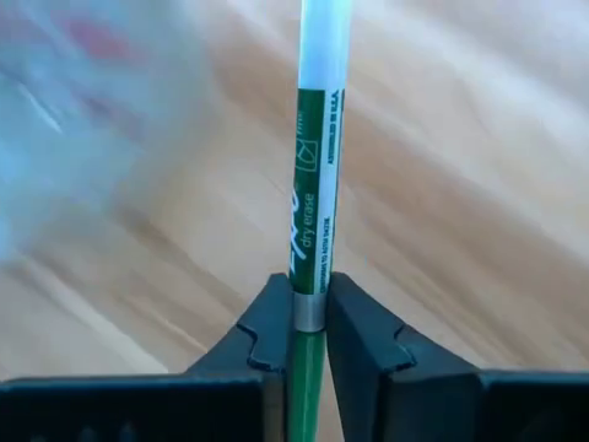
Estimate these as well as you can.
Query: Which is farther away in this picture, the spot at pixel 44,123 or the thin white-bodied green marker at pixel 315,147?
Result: spot at pixel 44,123
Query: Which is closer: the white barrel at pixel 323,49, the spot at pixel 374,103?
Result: white barrel at pixel 323,49
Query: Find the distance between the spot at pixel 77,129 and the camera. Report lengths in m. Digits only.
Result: 0.202
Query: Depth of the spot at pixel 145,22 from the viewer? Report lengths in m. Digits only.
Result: 0.206
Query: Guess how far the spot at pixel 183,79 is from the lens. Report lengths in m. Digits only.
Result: 0.204
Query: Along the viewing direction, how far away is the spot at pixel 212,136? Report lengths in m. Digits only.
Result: 0.202
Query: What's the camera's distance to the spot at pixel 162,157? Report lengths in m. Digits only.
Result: 0.203
